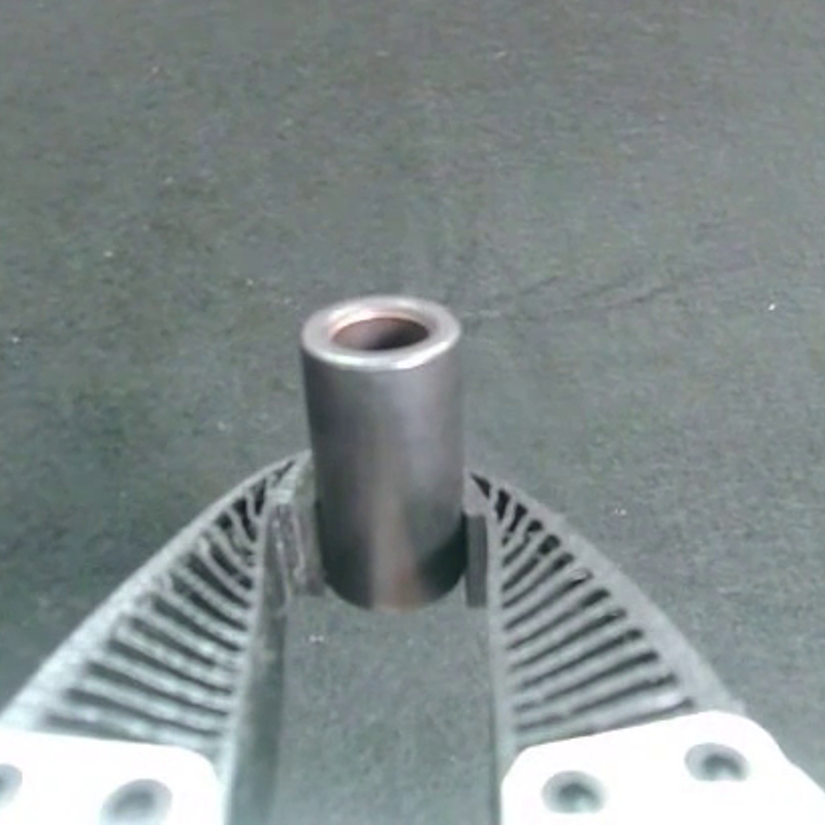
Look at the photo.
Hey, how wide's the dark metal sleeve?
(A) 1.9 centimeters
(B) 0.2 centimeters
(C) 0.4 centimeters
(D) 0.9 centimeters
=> A
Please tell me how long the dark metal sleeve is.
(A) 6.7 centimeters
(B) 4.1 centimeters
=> B
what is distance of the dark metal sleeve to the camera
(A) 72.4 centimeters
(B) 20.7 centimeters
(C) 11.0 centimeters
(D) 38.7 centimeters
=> C
